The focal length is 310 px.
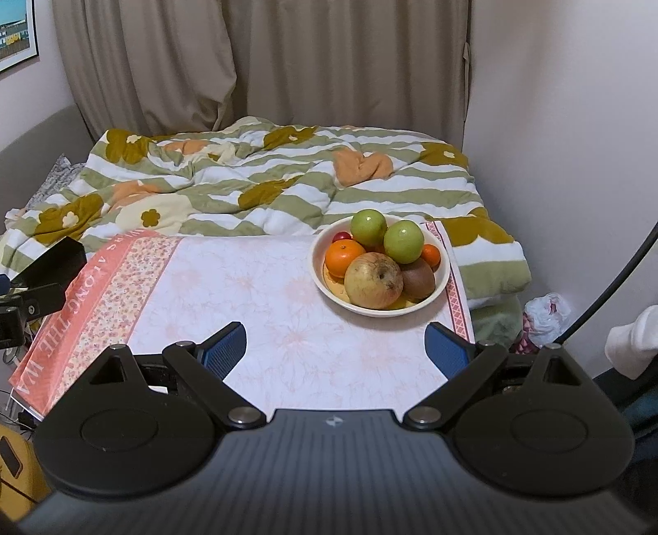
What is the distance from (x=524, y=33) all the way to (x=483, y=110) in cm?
44.1

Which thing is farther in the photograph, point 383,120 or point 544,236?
point 383,120

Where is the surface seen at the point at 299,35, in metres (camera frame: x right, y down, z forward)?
(-0.154, -1.018, 1.152)

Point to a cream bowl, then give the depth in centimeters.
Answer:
(440, 284), 39.2 centimeters

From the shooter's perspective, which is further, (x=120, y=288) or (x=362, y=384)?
(x=120, y=288)

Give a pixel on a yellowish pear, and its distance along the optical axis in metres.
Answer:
(372, 280), 0.355 metres

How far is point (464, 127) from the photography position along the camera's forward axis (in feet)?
4.208

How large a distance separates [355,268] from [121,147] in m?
1.236

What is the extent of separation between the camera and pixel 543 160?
73.2 cm

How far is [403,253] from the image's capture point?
0.385 m

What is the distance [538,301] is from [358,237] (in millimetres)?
629

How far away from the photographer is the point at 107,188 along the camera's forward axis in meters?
0.950

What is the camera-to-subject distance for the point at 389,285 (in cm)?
36.0

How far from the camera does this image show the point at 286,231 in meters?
0.791

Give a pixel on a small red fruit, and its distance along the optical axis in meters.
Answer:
(341, 236), 0.465 meters

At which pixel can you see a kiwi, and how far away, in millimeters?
(420, 280), 388 millimeters

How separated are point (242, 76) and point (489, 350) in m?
1.559

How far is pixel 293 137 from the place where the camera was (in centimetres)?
128.3

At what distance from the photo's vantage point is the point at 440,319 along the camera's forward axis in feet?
1.278

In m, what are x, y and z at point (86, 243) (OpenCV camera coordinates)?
(-0.865, -0.046, 0.823)

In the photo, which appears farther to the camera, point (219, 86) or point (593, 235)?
point (219, 86)

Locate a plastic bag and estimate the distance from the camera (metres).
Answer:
[547, 313], 0.675 metres

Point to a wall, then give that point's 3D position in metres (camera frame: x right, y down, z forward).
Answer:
(576, 144), at (0.624, -0.287, 0.565)
